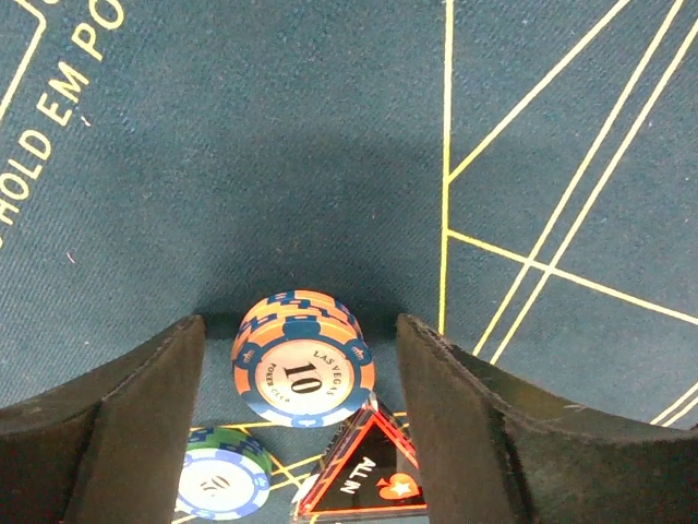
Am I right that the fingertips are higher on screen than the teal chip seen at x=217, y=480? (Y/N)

Y.

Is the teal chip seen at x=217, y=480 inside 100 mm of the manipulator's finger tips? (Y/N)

Y.

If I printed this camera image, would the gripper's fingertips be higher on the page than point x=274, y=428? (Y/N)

Y.

